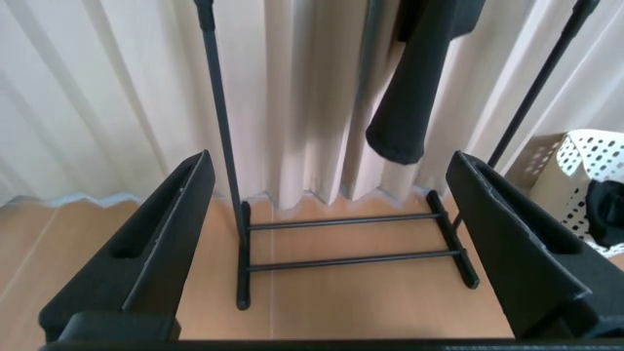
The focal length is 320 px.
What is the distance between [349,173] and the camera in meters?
1.199

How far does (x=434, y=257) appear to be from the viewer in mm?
1143

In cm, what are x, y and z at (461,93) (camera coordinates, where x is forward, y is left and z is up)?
(100.8, -48.5, 26.6)

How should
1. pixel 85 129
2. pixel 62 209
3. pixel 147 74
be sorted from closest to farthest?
pixel 147 74 → pixel 85 129 → pixel 62 209

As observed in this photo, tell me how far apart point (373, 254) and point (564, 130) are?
0.825 m

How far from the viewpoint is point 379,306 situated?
101.2cm

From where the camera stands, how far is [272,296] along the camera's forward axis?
1.030 metres

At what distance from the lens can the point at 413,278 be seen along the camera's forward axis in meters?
1.084

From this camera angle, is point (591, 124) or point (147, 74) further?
point (591, 124)

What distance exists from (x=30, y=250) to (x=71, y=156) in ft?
1.284

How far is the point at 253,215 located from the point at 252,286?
0.295m

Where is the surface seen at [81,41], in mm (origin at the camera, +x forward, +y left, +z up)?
(806, 578, 345)

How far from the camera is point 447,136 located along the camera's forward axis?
113.2 centimetres

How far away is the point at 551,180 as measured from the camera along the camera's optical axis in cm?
112.0

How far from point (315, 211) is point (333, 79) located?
1.828ft

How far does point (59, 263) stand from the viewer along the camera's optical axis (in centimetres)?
111.9

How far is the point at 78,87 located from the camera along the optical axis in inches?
35.53

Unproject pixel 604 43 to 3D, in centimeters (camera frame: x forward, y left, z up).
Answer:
(90.8, -84.6, 38.2)

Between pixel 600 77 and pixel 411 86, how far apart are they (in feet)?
3.133

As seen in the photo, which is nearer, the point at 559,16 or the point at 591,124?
the point at 559,16

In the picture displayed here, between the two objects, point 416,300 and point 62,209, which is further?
point 62,209

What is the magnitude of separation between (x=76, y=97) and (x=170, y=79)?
0.303m

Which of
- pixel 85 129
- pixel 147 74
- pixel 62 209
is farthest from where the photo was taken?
pixel 62 209
